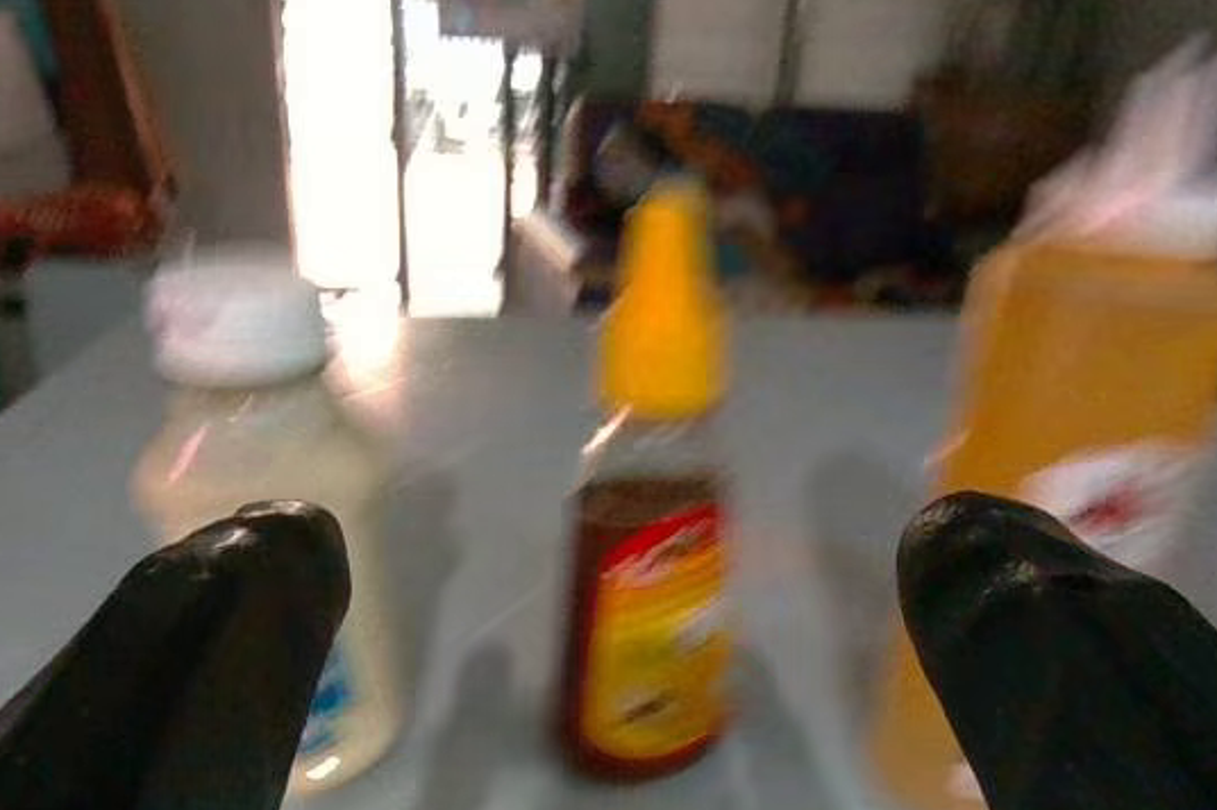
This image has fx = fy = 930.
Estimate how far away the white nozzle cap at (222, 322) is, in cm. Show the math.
Actual size ≈ 3.8 cm
Opposite edges: (148, 322), (323, 322)
Apparent size = 323 - 148 = 175 px
Depth = focal length × actual size / apparent size = 930 × 3.8 / 175 = 20.2 cm
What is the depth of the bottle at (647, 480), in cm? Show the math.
Actual size ≈ 3.6 cm
Opposite edges: (583, 478), (721, 483)
Apparent size = √((721 - 583)² + (483 - 478)²) = 138 px
Depth = focal length × actual size / apparent size = 930 × 3.6 / 138 = 24.3 cm
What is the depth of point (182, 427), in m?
0.214
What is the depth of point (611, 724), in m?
0.254
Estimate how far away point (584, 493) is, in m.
0.245
